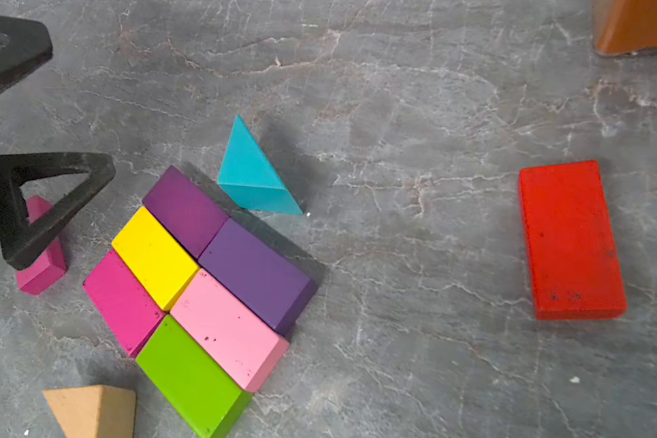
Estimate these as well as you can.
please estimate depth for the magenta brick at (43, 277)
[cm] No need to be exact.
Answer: 30
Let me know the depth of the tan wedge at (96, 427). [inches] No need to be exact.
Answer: 9
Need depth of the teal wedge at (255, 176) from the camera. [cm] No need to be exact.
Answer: 24
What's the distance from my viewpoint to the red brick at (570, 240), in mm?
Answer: 186
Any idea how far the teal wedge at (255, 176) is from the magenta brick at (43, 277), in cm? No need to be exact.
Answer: 16
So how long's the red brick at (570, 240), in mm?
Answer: 62
